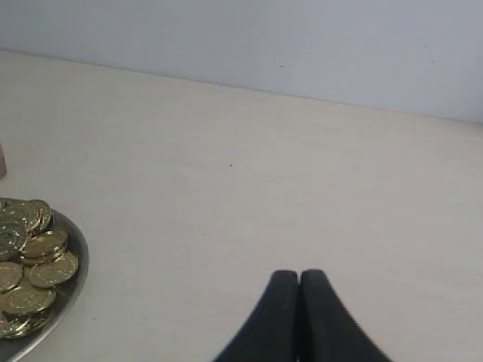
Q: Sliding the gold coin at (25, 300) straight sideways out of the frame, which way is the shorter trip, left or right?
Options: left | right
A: left
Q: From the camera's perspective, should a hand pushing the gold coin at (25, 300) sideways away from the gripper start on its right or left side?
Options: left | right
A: right
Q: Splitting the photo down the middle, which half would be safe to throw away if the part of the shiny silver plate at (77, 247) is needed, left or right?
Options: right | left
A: right
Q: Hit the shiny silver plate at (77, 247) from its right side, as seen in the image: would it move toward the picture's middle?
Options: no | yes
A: no
